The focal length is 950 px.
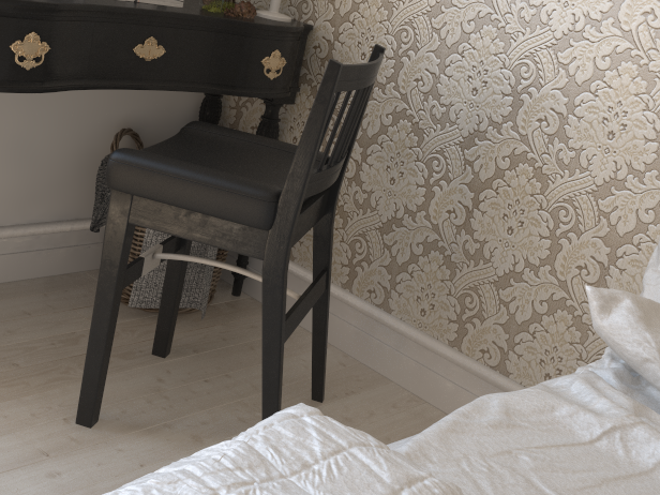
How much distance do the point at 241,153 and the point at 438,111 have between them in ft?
1.77

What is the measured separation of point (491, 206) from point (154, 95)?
1071mm

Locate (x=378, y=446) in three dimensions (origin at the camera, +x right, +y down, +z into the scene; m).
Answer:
(0.06, 0.22, 1.10)

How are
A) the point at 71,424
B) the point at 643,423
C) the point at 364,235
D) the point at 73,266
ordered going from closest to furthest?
the point at 643,423 → the point at 71,424 → the point at 364,235 → the point at 73,266

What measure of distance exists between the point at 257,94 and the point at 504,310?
82cm

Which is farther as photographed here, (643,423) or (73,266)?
(73,266)

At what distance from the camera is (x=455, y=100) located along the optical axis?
2289 millimetres

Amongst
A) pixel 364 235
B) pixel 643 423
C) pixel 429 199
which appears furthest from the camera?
pixel 364 235

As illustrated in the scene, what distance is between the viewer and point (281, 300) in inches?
73.0

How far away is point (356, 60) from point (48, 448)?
47.6 inches

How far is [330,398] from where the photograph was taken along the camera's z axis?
2.36m

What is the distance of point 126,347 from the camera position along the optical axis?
2.40 m

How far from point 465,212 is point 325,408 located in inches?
22.5

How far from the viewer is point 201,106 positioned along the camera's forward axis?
2830 millimetres

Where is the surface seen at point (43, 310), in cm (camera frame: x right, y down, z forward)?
(-73, 15, 250)

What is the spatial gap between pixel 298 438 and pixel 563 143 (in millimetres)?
1256

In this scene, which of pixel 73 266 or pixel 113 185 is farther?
pixel 73 266

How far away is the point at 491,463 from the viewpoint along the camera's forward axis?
1.23m

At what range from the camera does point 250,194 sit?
1.79 metres

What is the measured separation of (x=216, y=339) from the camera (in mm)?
2540

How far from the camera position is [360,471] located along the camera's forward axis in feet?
3.37

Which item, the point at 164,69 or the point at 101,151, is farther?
the point at 101,151

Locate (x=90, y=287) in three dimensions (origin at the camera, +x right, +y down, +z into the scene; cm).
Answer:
(-66, 11, 269)
